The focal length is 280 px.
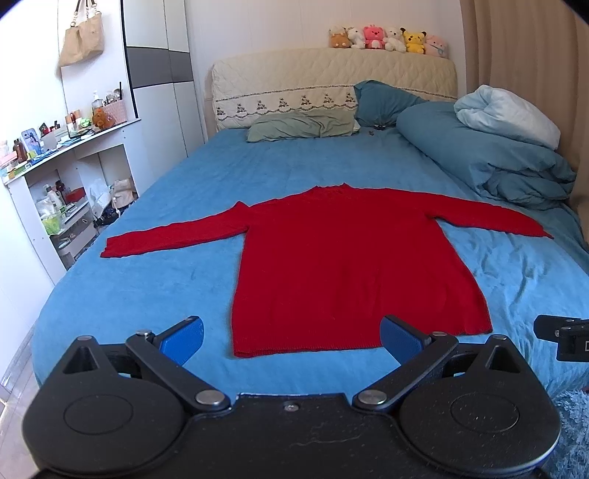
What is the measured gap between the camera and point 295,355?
363mm

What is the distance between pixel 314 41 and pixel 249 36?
1.586 ft

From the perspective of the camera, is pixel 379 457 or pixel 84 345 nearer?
pixel 379 457

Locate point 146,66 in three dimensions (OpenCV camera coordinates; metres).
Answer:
(-0.814, -1.048, 1.069)

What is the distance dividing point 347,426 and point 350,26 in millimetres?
2192

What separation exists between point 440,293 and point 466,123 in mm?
785

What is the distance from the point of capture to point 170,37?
4.023 feet

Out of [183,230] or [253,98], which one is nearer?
[183,230]

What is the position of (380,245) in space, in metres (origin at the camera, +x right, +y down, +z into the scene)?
(0.177, -0.023, 0.548)

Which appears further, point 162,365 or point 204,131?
point 204,131

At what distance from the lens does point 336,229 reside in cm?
61.3

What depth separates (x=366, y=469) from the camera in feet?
0.13

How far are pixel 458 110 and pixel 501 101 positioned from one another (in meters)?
0.30

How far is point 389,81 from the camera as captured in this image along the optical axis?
152.4 cm

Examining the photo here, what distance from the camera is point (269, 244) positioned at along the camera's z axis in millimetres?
583

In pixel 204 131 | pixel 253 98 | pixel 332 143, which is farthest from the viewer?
pixel 204 131

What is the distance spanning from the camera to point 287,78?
159.9 cm

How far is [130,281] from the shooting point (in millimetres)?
521

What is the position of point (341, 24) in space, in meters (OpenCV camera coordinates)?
(0.333, -1.660, 1.409)

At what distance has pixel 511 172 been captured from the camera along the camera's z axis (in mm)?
634

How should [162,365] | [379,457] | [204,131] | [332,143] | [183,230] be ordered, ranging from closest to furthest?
[379,457] < [162,365] < [183,230] < [332,143] < [204,131]

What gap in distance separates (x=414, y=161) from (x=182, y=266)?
3.047ft

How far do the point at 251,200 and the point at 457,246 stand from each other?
577mm
